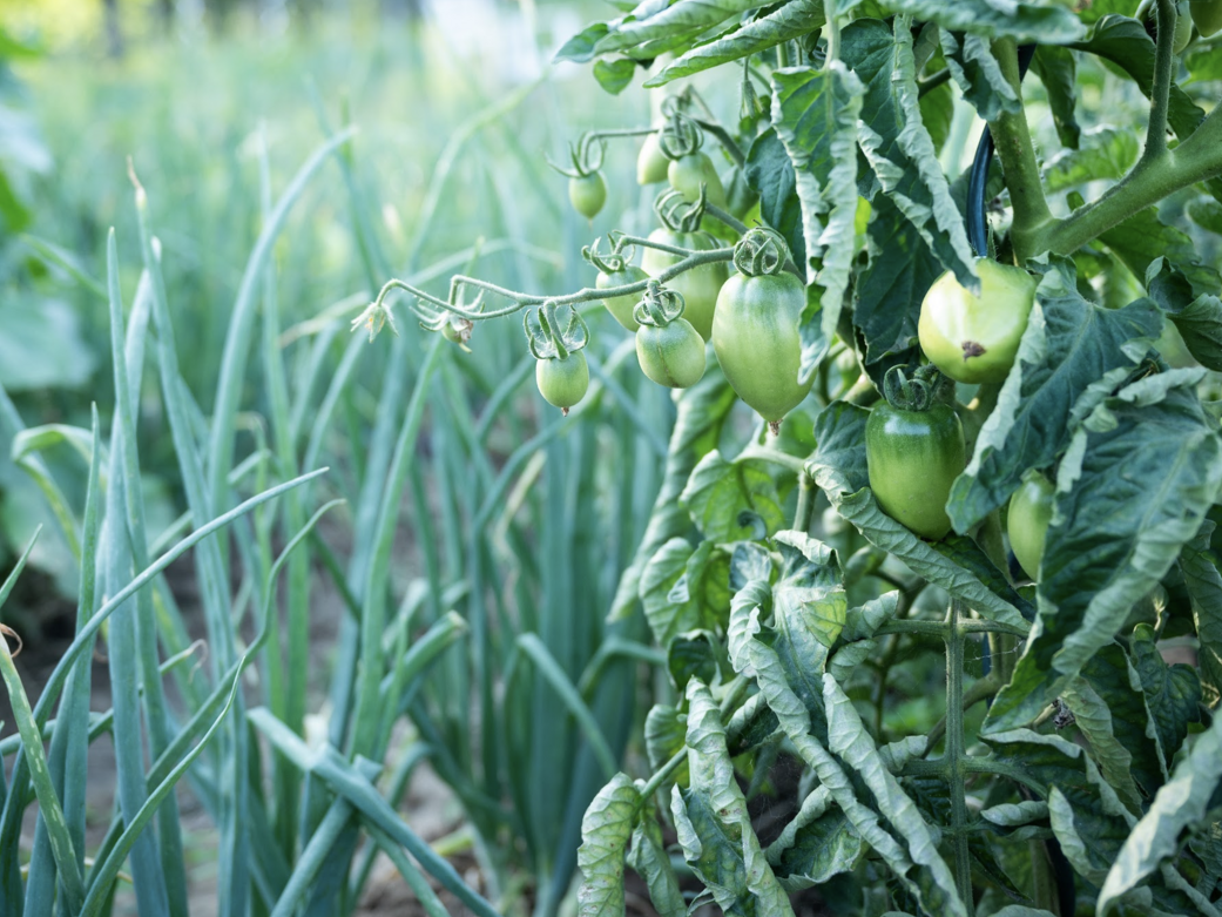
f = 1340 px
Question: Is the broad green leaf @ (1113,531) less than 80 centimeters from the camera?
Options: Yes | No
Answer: Yes

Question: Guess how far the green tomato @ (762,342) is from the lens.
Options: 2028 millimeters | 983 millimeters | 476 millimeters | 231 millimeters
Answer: 476 millimeters

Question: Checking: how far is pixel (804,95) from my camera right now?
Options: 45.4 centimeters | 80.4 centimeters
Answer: 45.4 centimeters

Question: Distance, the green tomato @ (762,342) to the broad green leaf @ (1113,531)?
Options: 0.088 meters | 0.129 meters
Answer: 0.129 meters

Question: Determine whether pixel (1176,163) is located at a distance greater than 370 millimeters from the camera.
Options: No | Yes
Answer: Yes

